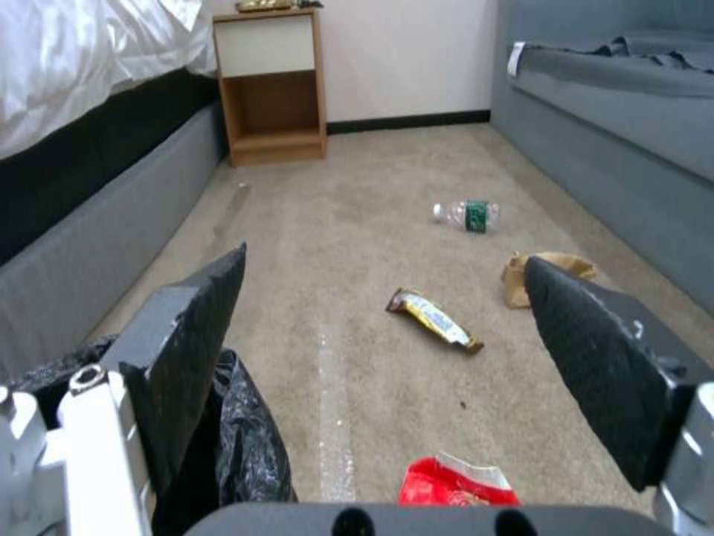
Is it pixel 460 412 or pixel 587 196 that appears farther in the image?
pixel 587 196

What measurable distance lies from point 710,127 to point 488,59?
4.017 ft

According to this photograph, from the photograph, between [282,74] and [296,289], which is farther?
[282,74]

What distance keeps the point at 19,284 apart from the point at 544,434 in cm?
86.3

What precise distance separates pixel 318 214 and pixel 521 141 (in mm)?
887

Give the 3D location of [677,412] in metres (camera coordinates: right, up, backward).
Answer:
(0.070, -0.024, -0.077)

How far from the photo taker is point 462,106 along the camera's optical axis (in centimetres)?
182.0

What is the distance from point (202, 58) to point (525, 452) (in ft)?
4.599

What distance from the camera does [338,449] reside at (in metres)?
0.549

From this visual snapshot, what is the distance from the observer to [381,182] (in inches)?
52.40

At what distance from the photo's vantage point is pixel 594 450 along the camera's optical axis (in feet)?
1.705

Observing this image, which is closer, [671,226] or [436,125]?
[671,226]

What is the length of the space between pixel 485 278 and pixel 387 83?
45.92 inches

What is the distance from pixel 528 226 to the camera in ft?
3.344

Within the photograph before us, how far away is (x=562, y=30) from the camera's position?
1.532 m

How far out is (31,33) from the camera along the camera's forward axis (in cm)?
59.2

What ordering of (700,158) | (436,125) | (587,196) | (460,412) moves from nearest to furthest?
1. (460,412)
2. (700,158)
3. (587,196)
4. (436,125)

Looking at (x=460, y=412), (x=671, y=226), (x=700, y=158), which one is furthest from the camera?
(x=671, y=226)

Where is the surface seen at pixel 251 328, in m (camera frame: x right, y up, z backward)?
(-0.221, -0.100, -0.766)

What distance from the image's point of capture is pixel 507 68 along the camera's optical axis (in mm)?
1554

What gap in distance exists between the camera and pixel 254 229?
109.9 cm

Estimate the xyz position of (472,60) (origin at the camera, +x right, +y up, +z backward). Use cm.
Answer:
(56.7, 74.3, -175.1)

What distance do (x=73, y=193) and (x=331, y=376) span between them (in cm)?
60.7
